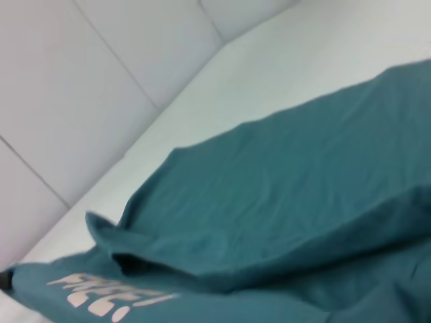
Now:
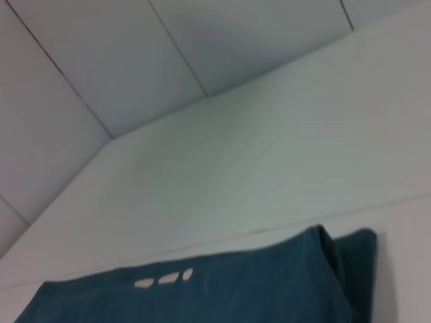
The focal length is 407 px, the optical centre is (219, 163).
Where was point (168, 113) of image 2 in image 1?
[277, 14]
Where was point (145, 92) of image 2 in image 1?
out of view
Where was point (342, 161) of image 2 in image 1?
out of view
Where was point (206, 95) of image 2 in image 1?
out of view
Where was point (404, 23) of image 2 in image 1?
out of view
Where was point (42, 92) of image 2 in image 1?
[167, 0]
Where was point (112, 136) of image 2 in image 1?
[224, 44]
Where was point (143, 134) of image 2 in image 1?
[254, 35]
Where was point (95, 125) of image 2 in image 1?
[210, 32]
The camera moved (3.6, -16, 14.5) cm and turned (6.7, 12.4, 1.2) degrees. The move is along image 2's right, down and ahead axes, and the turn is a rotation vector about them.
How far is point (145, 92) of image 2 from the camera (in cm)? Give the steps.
Match in image 1: out of view, so can't triangulate
Depth ~ 114.2 cm
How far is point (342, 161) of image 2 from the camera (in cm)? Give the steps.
Match in image 1: out of view, so can't triangulate
Depth ~ 49.8 cm
